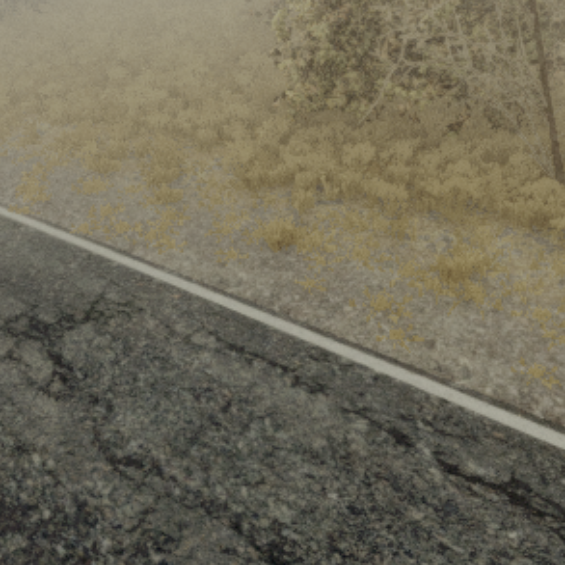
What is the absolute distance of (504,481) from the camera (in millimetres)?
5886

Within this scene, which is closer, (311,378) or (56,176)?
(311,378)

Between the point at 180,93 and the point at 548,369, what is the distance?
390 inches

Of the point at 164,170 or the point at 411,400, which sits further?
the point at 164,170

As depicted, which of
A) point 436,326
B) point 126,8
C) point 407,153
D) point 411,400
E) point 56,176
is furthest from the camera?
point 126,8

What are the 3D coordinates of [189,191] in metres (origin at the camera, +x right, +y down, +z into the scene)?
(-1.61, -1.59, 10.40)

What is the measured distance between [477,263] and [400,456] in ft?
10.3

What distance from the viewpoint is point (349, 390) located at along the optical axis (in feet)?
22.0

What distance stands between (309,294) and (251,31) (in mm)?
9958

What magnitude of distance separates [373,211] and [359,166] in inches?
43.1

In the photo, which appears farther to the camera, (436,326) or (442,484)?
(436,326)

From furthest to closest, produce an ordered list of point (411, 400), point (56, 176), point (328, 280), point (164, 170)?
point (56, 176)
point (164, 170)
point (328, 280)
point (411, 400)

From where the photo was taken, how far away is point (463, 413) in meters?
6.46

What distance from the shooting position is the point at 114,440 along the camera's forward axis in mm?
6300

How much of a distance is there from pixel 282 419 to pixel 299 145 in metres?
5.68

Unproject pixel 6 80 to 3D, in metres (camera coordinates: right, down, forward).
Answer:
(-7.60, -5.59, 15.48)

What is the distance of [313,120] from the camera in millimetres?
11811

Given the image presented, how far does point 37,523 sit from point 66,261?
164 inches

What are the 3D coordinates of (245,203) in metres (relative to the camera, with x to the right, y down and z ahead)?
(-0.62, -1.32, 9.94)

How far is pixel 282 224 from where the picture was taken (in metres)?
8.81

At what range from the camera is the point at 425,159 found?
996cm

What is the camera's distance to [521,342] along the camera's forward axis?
7322 millimetres

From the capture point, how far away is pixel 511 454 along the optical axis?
610 cm
